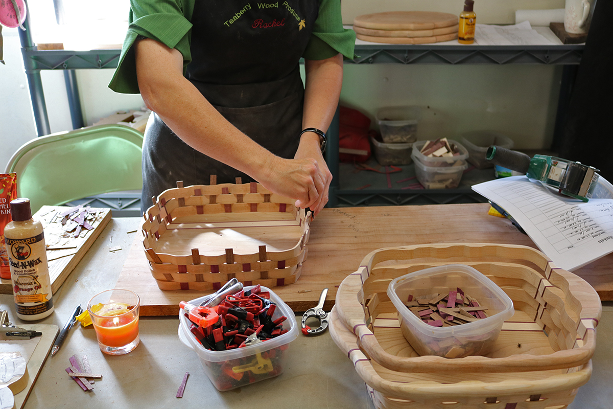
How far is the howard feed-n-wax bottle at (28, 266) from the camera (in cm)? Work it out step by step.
Opposite edges: (17, 198), (37, 319)
Physical size ≈ 21.4 cm
Apparent size = √((37 − 17)² + (319 − 198)²) = 123 px
Focal length ≈ 480 px
Depth = focal length × physical size / apparent size = 480 × 21.4 / 123 = 83.5 cm
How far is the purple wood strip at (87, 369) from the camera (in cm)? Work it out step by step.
Opposite edges: (83, 355), (92, 384)
Physical size ≈ 4.9 cm
Apparent size = √((92 − 83)² + (384 − 355)²) = 30 px
Depth = focal length × physical size / apparent size = 480 × 4.9 / 30 = 78.4 cm
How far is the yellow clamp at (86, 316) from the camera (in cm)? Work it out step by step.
Opposite edges: (79, 321), (103, 304)
Physical size ≈ 5.4 cm
Apparent size = √((103 − 79)² + (321 − 304)²) = 29 px
Depth = focal length × physical size / apparent size = 480 × 5.4 / 29 = 89.4 cm
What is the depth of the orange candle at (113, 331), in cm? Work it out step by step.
Opposite edges: (96, 334), (138, 331)
Physical size ≈ 7.1 cm
Apparent size = √((138 − 96)² + (334 − 331)²) = 42 px
Depth = focal length × physical size / apparent size = 480 × 7.1 / 42 = 81.1 cm
